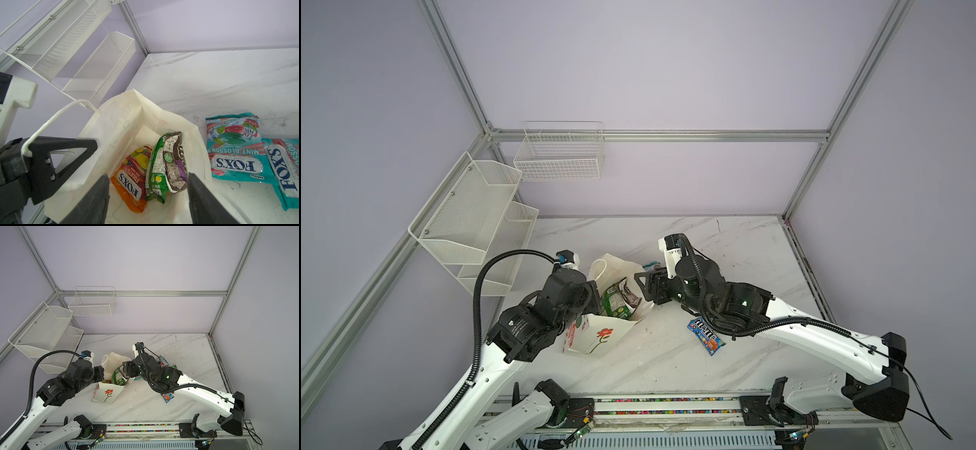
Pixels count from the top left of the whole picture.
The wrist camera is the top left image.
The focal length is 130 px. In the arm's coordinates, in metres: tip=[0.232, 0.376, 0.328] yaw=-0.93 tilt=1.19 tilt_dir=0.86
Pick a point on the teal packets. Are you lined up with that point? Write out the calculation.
Teal packets: pixel (235, 153)
Where the gripper would land, going straight down: (203, 202)
Error right in the picture: about 0.101 m
Error up in the picture: about 0.087 m
Picture right, in the arm's axes = (cos(yaw), sin(yaw)) = (cos(-0.93), sin(-0.93)) = (0.598, -0.802)
Picture up, in the arm's axes = (-sin(yaw), cos(yaw)) = (0.802, 0.598)
Move = error right * picture right + error up * picture up = 0.101 * (0.598, -0.802) + 0.087 * (0.802, 0.598) = (0.130, -0.029) m
New position = tip + move = (0.232, 0.376) + (0.130, -0.029) = (0.362, 0.347) m
Length of the move = sqrt(0.130^2 + (-0.029)^2) = 0.133 m
Lined up (within 0.02 m)? 0.133 >= 0.02, so no
